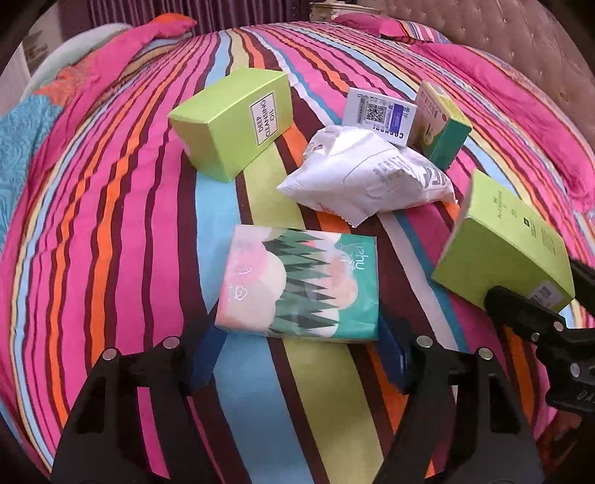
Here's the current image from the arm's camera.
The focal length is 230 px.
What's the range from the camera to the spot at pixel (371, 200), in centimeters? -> 10.7 centimeters
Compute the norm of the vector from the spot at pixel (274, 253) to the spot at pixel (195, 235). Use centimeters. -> 6.5 centimeters
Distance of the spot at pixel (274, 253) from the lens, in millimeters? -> 101 millimeters
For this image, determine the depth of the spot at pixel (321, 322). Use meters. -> 0.087 meters
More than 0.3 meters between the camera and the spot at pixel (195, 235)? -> no
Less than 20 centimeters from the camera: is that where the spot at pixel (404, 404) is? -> yes
